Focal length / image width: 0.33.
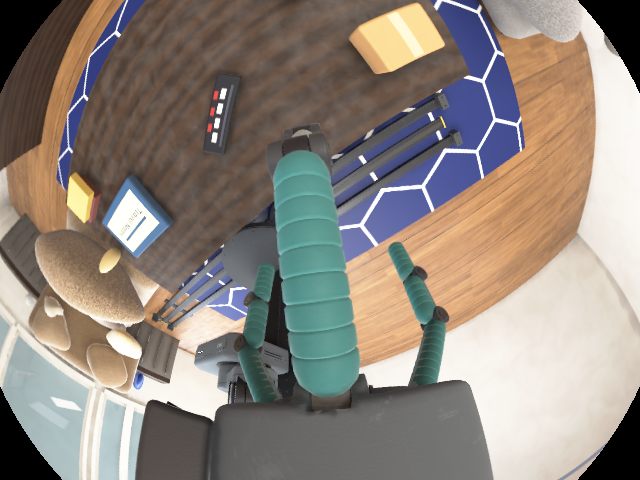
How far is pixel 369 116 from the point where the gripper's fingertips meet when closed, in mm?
346

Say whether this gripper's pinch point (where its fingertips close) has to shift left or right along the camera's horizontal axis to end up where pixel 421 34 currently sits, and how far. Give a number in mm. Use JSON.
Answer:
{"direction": "right", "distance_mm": 169}

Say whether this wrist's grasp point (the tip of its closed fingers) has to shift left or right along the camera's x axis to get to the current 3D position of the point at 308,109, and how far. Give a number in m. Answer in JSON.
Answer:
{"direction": "left", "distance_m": 0.027}

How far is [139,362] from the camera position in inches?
56.28

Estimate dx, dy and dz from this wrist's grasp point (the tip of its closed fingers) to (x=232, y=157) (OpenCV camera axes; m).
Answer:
(-0.201, -0.174, 0.250)

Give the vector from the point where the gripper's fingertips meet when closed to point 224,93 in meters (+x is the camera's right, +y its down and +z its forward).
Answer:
(-0.193, -0.280, 0.146)

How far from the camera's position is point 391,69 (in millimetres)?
259

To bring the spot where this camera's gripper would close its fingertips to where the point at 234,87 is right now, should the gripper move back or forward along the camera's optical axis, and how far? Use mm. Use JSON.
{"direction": "forward", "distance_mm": 141}

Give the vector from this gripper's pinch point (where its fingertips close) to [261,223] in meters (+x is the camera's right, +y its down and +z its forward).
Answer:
(-0.234, -0.054, 0.636)

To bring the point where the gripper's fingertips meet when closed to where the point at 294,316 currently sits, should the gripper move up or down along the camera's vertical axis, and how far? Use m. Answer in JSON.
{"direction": "down", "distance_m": 0.027}

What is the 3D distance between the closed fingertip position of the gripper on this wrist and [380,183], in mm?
850

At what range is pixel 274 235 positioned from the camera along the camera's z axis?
2.703ft

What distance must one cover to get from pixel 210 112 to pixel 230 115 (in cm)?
4.6

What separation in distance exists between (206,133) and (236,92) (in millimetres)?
109

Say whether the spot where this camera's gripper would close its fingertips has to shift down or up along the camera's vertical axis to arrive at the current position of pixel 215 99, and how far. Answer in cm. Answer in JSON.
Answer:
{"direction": "up", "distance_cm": 27.2}

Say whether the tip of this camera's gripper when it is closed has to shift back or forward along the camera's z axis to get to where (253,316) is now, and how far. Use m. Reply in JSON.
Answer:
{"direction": "back", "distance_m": 0.027}

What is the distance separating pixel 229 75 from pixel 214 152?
0.172 meters

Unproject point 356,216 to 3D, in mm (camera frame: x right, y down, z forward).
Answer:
(188, -121, 1078)

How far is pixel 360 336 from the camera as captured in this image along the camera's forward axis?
205.4 cm

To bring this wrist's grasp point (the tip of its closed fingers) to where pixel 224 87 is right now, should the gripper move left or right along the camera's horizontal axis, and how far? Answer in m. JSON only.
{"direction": "left", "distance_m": 0.192}
